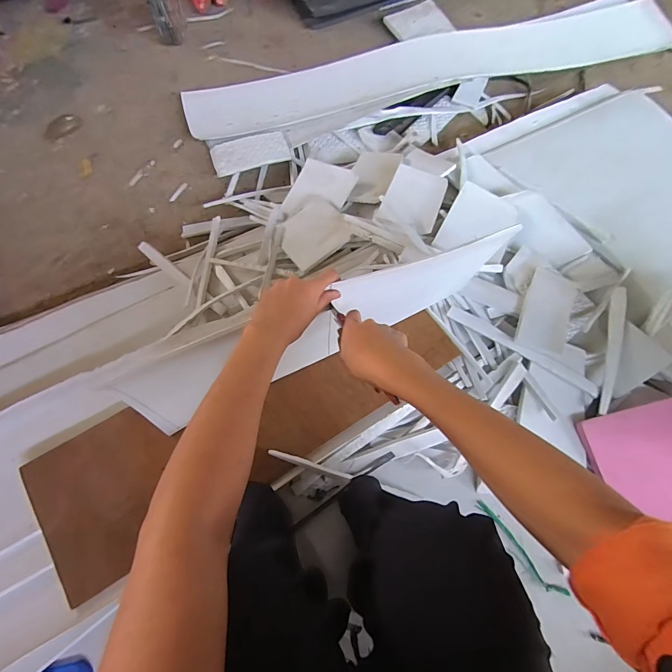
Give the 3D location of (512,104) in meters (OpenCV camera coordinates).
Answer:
(0.475, -0.627, 1.073)

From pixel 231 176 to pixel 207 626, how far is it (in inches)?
36.95

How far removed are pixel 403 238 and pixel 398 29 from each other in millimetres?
839

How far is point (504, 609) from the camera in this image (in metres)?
0.259

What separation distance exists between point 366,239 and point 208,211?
1.359 ft

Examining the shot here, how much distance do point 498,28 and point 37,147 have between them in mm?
1307

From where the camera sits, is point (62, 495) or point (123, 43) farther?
point (123, 43)

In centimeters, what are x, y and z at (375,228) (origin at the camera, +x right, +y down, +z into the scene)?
(7.0, -19.8, 70.6)

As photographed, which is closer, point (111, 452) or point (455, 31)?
point (111, 452)

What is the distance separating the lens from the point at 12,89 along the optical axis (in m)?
0.999

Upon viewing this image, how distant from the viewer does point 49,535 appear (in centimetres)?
49.9

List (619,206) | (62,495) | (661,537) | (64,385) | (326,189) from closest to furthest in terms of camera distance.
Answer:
(661,537), (62,495), (64,385), (326,189), (619,206)

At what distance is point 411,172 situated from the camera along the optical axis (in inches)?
30.17

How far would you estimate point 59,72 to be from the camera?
3.358 ft

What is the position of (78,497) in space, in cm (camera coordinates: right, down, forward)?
(-39.3, 24.6, 52.6)

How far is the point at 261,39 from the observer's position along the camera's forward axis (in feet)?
3.670

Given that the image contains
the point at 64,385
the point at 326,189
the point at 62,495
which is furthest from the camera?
the point at 326,189

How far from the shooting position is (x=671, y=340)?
2.249 ft

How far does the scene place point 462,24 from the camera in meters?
1.144

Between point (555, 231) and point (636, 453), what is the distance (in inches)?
16.50

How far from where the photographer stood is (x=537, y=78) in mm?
1106

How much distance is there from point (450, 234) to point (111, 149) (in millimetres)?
886

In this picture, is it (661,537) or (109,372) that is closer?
(661,537)
